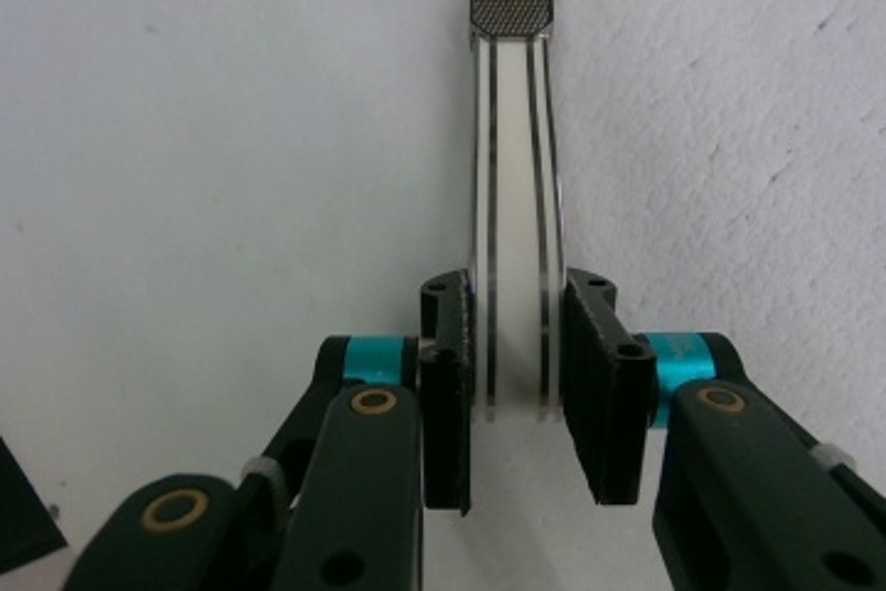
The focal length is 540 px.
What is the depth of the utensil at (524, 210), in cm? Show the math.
Physical size ≈ 1.5 cm
Edge pixels: (473, 210), (557, 210)
Size in pixels = 557 - 473 = 84 px
Depth = focal length * physical size / size in pixels = 540 * 1.5 / 84 = 9.6 cm
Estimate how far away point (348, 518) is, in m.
0.049
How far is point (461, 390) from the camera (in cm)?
7.2
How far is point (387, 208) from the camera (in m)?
0.115
